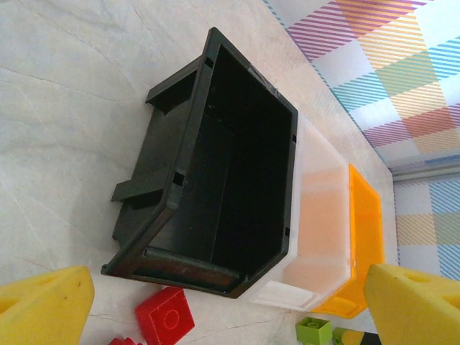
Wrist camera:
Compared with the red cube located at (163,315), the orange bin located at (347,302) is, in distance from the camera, farther.
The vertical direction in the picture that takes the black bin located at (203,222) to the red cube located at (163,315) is down.
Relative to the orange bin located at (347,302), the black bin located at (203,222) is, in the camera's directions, 17.7 cm left, 11.9 cm up and 9.4 cm back.
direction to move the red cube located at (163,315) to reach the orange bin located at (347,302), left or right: right
